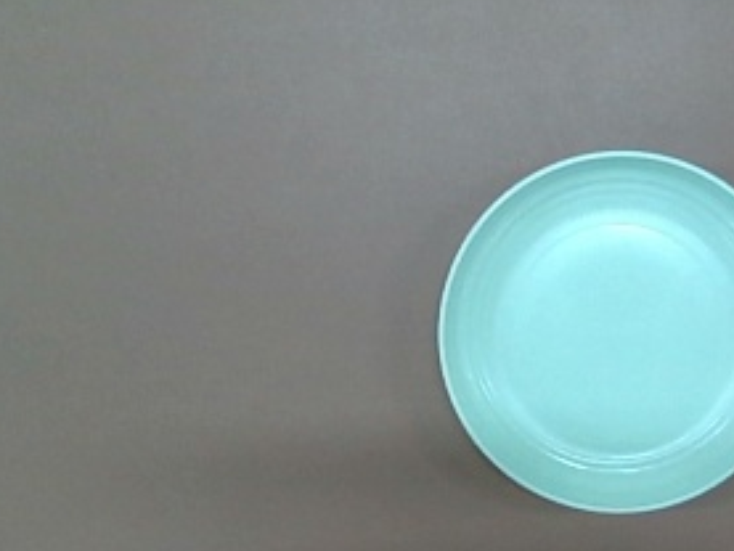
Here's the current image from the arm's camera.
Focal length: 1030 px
Prompt: depth of the green plate @ <621, 329>
Use centimeters. A rough figure will do. Answer in JSON.
Response: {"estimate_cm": 56}

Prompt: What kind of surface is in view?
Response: A plain grayish-brown surface

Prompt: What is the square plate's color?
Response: The plate is round, not square; it's light turquoise.

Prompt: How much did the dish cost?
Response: The photo can't show what the dish cost.

